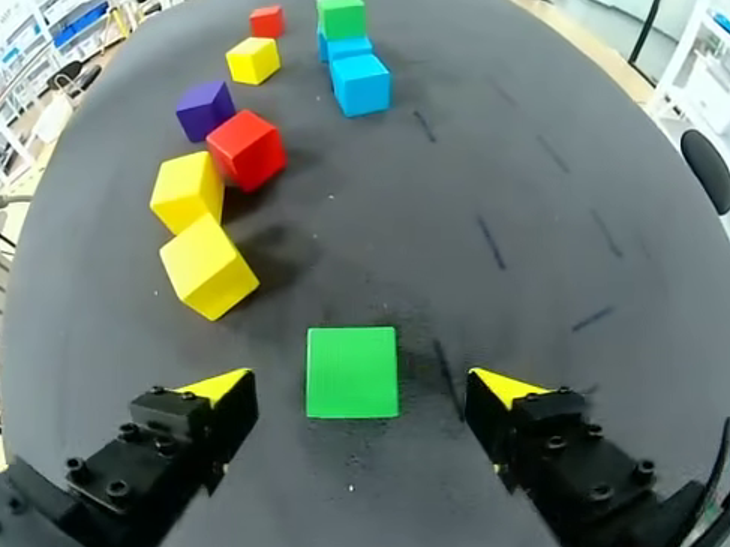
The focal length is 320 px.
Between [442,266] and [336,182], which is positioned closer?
[442,266]

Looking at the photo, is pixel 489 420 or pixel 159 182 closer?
pixel 489 420

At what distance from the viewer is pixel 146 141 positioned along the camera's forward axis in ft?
0.639

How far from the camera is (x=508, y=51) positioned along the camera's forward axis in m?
0.239

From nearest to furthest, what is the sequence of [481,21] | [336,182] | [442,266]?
[442,266], [336,182], [481,21]

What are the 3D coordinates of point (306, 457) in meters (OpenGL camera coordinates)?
(-0.024, -0.075, -0.112)

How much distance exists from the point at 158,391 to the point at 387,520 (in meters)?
0.099

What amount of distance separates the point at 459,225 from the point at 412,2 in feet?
1.184

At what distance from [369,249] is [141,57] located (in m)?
0.452

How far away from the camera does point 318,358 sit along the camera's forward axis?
99 mm

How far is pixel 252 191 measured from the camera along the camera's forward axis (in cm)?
16.6

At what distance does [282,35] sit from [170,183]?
241 millimetres

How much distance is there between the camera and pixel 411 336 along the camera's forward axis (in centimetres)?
13.2

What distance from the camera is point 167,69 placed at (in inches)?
9.81

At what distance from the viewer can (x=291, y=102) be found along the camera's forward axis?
0.199 meters

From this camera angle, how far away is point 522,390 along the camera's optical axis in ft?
0.271

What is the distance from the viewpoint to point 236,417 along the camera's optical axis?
0.089m

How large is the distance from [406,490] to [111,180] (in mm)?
277

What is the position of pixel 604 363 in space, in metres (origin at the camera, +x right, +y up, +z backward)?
(0.120, -0.047, -0.121)

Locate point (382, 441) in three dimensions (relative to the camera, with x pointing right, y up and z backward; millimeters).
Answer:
(7, -68, -115)

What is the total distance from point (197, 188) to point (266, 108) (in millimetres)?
104

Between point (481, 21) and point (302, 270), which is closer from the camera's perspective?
point (302, 270)

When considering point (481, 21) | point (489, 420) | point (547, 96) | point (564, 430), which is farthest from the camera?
point (481, 21)
